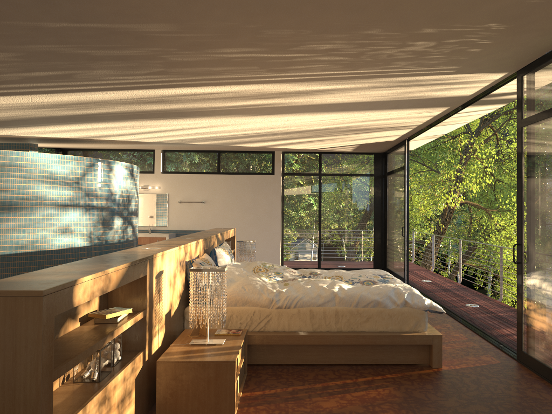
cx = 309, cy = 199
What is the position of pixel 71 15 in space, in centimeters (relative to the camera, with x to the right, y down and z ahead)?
(-94, -73, 189)

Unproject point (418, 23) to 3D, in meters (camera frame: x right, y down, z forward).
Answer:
(0.59, -0.95, 2.57)

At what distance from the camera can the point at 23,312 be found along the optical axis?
5.53 ft

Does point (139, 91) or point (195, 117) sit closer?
point (139, 91)

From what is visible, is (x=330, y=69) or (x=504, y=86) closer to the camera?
(x=330, y=69)

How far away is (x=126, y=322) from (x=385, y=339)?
2.10 m

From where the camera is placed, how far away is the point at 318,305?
155 inches

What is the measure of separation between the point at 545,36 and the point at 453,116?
125 inches

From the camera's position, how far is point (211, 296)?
3256 mm

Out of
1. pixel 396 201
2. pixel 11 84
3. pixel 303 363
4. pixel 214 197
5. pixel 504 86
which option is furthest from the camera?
pixel 214 197

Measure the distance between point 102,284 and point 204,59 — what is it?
51.2 inches

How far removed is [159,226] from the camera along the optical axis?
9.71 metres

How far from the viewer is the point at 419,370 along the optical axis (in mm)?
3800

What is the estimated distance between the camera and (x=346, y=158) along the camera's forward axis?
32.8ft

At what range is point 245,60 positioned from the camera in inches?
109

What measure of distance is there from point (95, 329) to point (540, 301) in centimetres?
315

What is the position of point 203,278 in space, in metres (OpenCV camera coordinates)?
(-0.72, 0.54, 3.26)

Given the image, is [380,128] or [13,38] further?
[380,128]

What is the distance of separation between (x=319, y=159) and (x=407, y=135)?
8.86 feet

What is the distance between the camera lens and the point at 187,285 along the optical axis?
13.2ft

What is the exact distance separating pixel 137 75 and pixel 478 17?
194 cm

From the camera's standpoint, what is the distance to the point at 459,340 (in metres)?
4.69

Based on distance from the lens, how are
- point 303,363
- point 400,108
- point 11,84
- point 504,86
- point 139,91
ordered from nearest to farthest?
point 11,84 → point 139,91 → point 303,363 → point 504,86 → point 400,108
